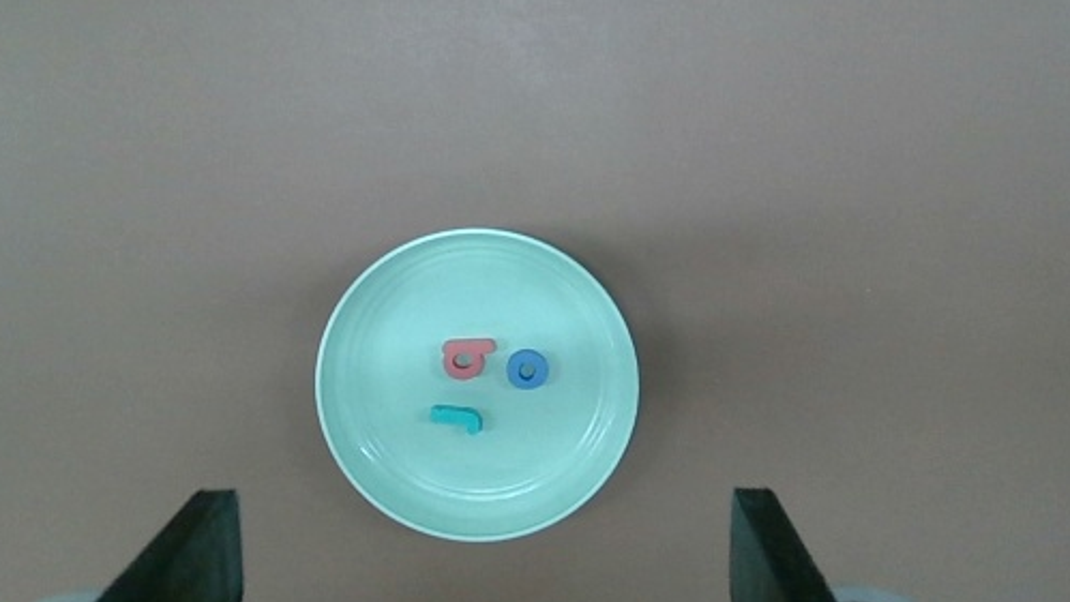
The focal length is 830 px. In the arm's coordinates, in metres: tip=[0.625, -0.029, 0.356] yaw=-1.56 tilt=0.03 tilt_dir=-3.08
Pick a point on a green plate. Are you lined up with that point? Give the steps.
Green plate: at (395, 378)
Spot straight below the gripper: (523, 232)
Offset right in the picture ≈ -0.083 m
Offset up in the picture ≈ -0.096 m
Picture right, in the arm's axes = (cos(yaw), sin(yaw)) = (cos(-1.56), sin(-1.56)) = (0.011, -1.000)
Picture up, in the arm's axes = (-sin(yaw), cos(yaw)) = (1.000, 0.011)
Move = offset right × picture right + offset up × picture up = -0.083 × (0.011, -1.000) + (-0.096) × (1.000, 0.011) = (-0.097, 0.082) m
Goal = tip + move = (0.625, -0.029) + (-0.097, 0.082) = (0.528, 0.053) m
Distance to move = √((-0.097)² + 0.082²) = 0.127 m
Lined up (within 0.02 m)? 0.127 ≥ 0.02, so no
